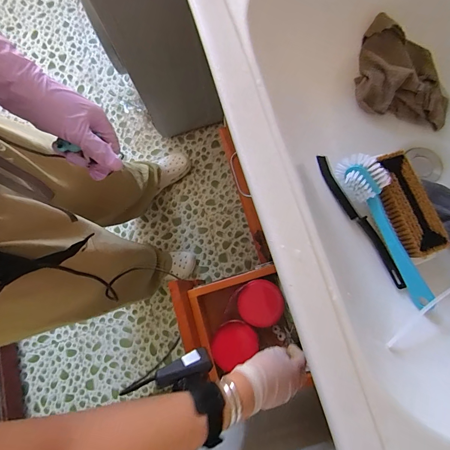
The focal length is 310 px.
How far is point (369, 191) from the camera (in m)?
0.384
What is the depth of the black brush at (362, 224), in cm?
42.7
